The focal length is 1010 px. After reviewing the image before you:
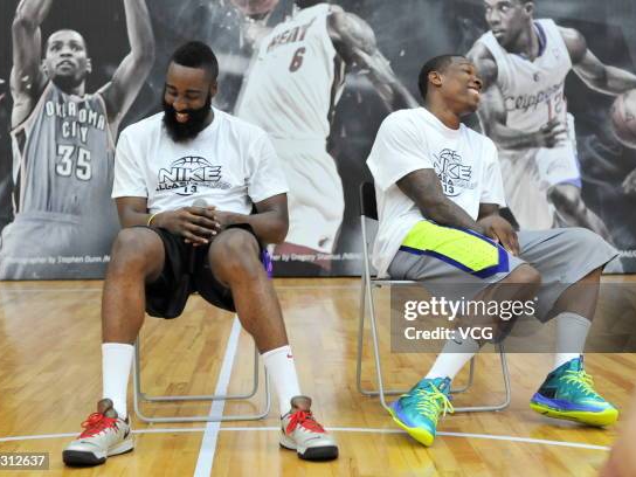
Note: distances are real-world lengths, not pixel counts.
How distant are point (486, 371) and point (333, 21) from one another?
16.2ft

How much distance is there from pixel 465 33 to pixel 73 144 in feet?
11.6

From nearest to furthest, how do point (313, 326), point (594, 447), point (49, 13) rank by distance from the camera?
point (594, 447) → point (313, 326) → point (49, 13)

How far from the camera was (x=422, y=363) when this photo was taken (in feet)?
15.4

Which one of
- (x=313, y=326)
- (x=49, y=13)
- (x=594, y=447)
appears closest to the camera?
(x=594, y=447)

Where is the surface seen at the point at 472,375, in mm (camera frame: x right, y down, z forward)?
(619, 549, 4046)

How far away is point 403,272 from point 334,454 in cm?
83

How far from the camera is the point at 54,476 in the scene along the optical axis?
9.02ft

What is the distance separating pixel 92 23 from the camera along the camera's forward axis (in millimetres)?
8656

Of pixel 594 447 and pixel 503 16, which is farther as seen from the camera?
pixel 503 16

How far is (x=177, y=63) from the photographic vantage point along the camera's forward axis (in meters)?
3.47

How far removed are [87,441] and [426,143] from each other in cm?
163

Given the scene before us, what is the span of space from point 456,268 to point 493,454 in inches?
27.1

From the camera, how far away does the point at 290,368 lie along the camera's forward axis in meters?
3.12

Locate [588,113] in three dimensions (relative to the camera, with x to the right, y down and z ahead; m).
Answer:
(2.40, -1.10, 8.97)

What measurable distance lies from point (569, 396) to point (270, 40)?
236 inches

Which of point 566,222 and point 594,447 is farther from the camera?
point 566,222

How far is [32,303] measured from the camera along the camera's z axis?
23.4 feet

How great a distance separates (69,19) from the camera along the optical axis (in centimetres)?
864

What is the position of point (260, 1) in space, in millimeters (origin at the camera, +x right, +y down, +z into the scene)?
(-497, -2035, 8723)

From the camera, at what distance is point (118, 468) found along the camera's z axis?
2844 mm

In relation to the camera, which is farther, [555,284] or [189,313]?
[189,313]

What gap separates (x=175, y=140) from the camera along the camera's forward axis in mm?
3553
